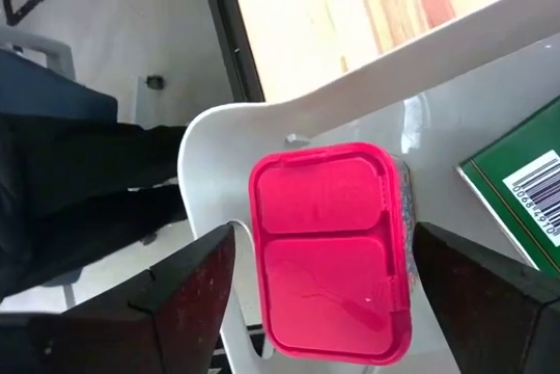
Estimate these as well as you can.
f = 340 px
**Question:** Point to the pink container. Answer n/a if you can't see it.
**Answer:** (328,249)

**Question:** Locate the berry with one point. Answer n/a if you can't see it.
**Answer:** n/a

**Question:** Where in the image can you see a white bin? Answer n/a if you can't see it.
**Answer:** (312,95)

